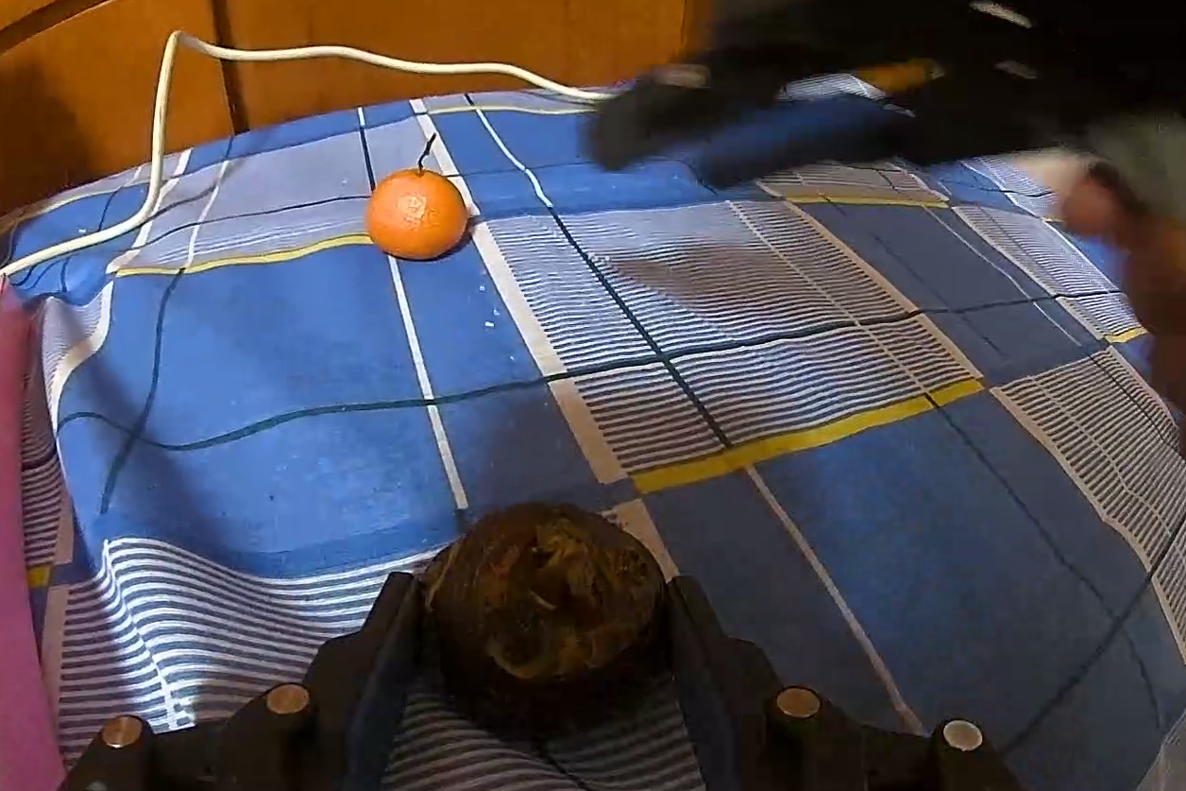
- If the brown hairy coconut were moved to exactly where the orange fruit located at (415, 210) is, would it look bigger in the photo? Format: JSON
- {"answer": "no"}
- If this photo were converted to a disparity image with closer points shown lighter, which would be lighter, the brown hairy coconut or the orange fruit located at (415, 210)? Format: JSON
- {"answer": "the brown hairy coconut"}
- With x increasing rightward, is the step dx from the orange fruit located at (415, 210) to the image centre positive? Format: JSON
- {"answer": "yes"}
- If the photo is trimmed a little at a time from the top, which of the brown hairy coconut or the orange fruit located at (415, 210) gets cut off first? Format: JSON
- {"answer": "the orange fruit"}
